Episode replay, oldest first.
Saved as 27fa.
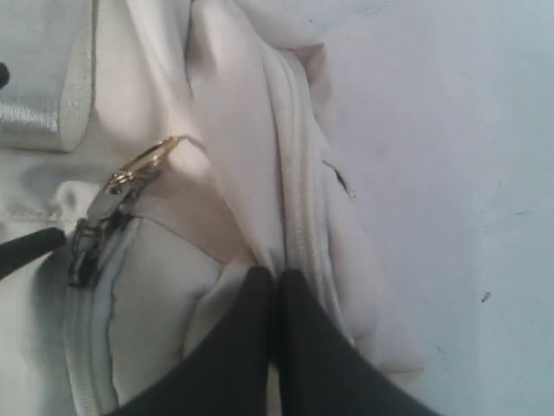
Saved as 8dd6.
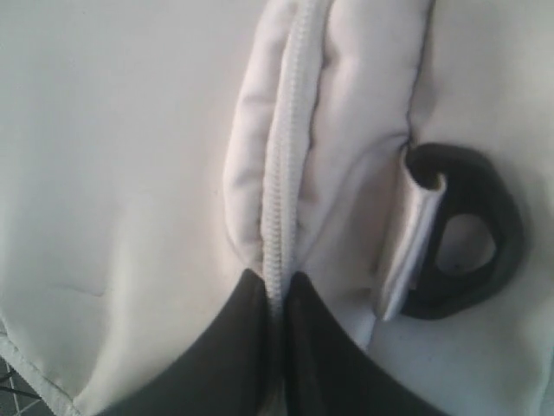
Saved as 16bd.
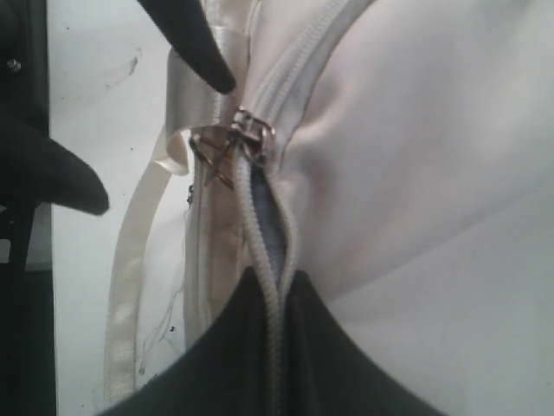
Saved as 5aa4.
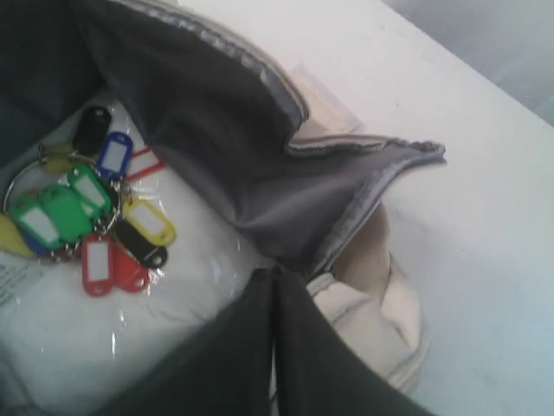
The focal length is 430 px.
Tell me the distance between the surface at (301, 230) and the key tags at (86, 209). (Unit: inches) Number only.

6.5

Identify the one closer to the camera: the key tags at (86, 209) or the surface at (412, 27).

key tags at (86, 209)

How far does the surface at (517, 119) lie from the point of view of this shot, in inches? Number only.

22.3

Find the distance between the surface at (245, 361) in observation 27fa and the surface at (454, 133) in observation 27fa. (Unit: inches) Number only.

8.6

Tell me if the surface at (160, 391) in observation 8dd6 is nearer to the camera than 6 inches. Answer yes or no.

Yes

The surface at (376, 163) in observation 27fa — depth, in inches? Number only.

9.9

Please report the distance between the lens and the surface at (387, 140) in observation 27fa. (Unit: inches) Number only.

9.9

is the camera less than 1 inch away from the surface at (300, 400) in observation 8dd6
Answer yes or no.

No

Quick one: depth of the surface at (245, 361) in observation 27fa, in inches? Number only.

2.9

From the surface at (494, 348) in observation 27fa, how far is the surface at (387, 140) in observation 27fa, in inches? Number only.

5.3

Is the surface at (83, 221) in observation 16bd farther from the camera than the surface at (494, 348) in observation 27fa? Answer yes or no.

Yes

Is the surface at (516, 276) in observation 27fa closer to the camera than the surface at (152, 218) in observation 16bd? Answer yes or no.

Yes

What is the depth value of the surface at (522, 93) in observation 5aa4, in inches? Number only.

25.8

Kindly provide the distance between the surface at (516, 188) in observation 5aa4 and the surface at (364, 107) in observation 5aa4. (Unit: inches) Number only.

8.2

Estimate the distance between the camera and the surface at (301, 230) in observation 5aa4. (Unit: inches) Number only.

11.7

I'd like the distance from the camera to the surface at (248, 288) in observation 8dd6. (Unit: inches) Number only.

4.0

